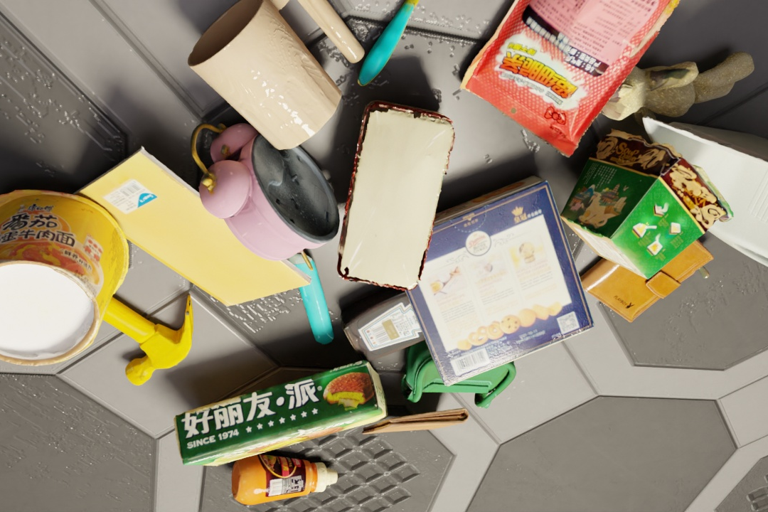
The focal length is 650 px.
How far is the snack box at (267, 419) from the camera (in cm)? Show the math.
Edge pixels: (178, 444), (383, 389)
Physical size ≈ 25.9 cm
Size in pixels = √((383 − 178)² + (444 − 389)²) = 212 px
Depth = focal length × physical size ÷ size in pixels = 650 × 25.9 ÷ 212 = 79.4 cm
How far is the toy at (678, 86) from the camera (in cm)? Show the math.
Edge pixels: (613, 95), (750, 73)
Physical size ≈ 13.5 cm
Size in pixels = √((750 − 613)² + (95 − 73)²) = 139 px
Depth = focal length × physical size ÷ size in pixels = 650 × 13.5 ÷ 139 = 63.1 cm
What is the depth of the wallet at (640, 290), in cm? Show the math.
Edge pixels: (607, 307), (697, 240)
Physical size ≈ 13.7 cm
Size in pixels = √((697 − 607)² + (307 − 240)²) = 112 px
Depth = focal length × physical size ÷ size in pixels = 650 × 13.7 ÷ 112 = 79.5 cm
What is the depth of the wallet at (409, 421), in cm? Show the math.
Edge pixels: (363, 429), (468, 416)
Physical size ≈ 14.0 cm
Size in pixels = √((468 − 363)² + (429 − 416)²) = 106 px
Depth = focal length × physical size ÷ size in pixels = 650 × 14.0 ÷ 106 = 85.8 cm
